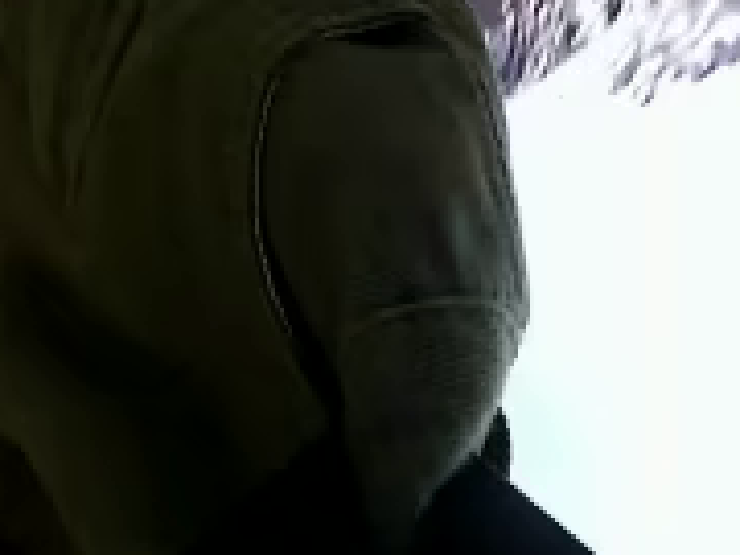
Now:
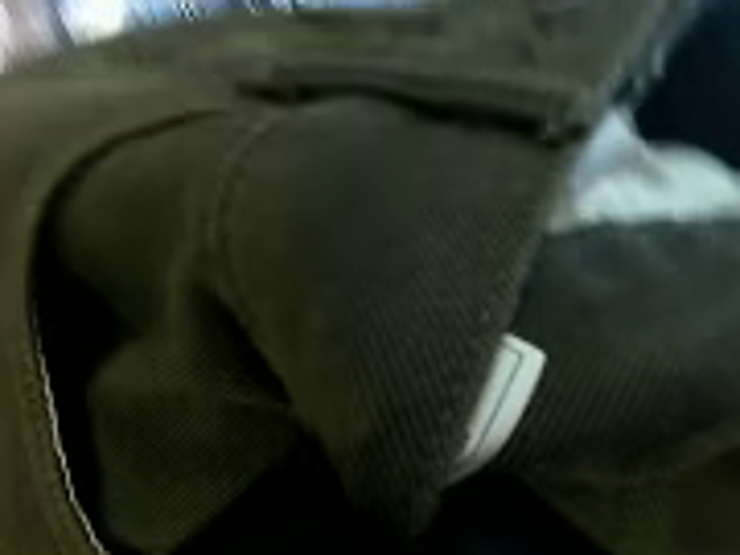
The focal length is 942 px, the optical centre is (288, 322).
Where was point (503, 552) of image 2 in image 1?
on the gripper
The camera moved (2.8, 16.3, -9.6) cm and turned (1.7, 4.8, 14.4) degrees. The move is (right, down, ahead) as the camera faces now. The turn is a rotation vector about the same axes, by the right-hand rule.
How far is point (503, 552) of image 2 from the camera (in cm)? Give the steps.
In image 1: it moves with the camera, so can't triangulate
Depth by eye: about 11.1 cm
